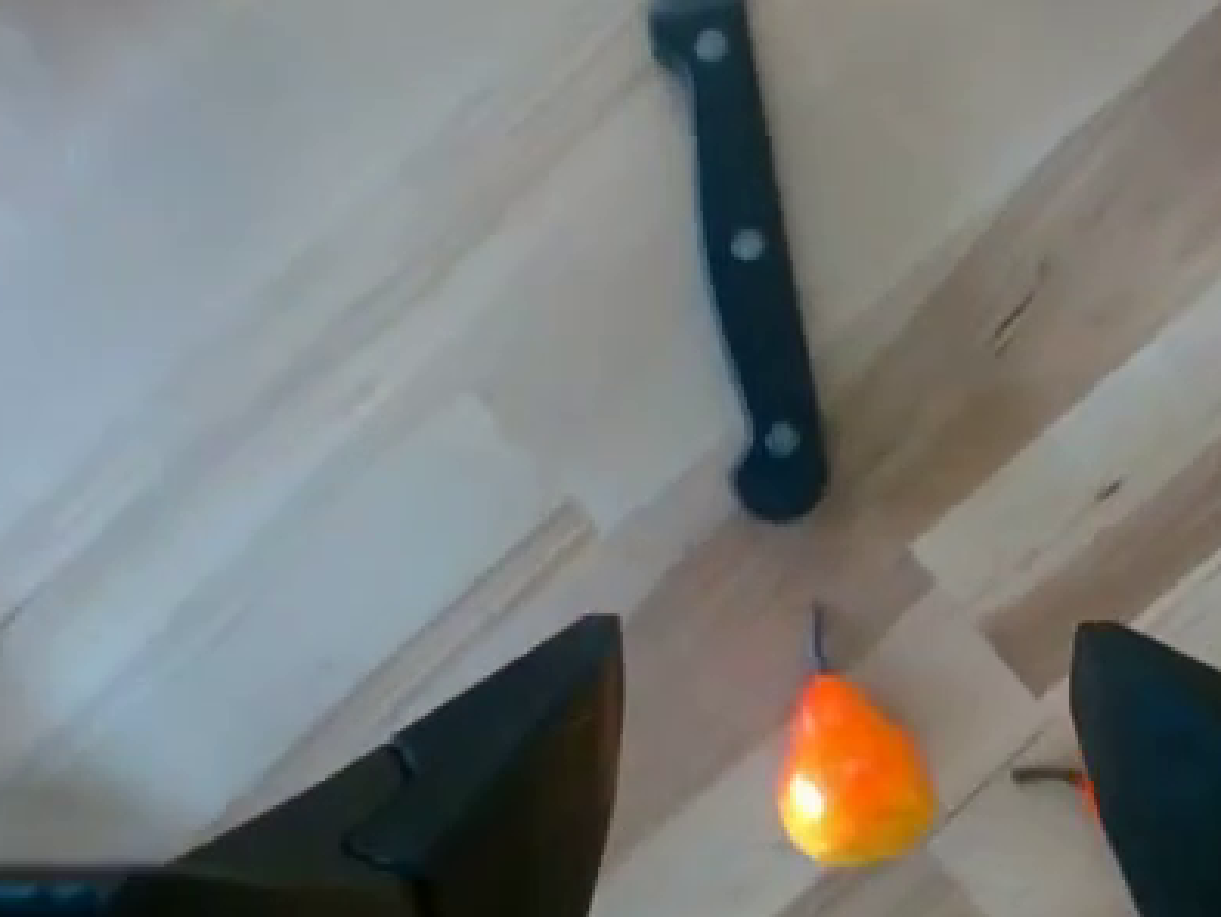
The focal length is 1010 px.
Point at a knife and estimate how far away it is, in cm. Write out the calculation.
Location: (701, 44)
Opposite edges: (703, 233), (779, 219)
Apparent size = √((779 − 703)² + (233 − 219)²) = 77 px
Actual size ≈ 1.6 cm
Depth = focal length × actual size / apparent size = 1010 × 1.6 / 77 = 21.0 cm
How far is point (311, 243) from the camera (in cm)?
21.2
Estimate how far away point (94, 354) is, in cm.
21.4
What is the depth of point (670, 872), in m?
0.225
